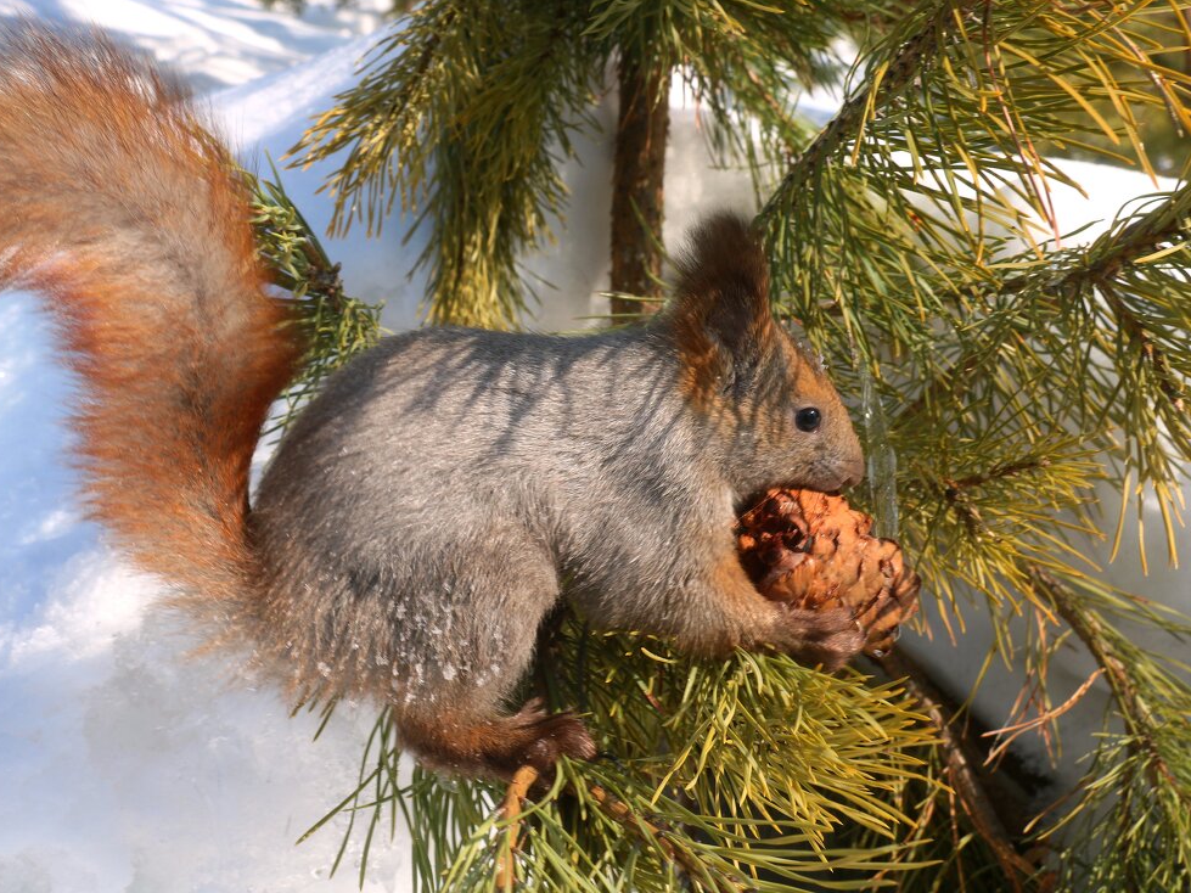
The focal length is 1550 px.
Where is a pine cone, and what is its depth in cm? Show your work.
Location: (826, 562)
Edge pixels: (746, 512), (911, 615)
Apparent span = sqrt((911 - 746)**2 + (615 - 512)**2) = 195 px
Actual span ~ 5.8 cm
Depth = focal length * actual span / apparent span = 1550 * 5.8 / 195 = 46.1 cm
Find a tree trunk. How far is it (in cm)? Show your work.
Location: (640, 185)
Edge pixels: (631, 312), (642, 63)
Apparent span = sqrt((642 - 631)**2 + (312 - 63)**2) = 249 px
Actual span ~ 10.4 cm
Depth = focal length * actual span / apparent span = 1550 * 10.4 / 249 = 64.7 cm
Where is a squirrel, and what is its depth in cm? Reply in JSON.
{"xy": [386, 438], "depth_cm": 46.7}
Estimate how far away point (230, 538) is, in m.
0.479
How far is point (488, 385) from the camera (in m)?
0.485
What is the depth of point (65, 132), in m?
0.459
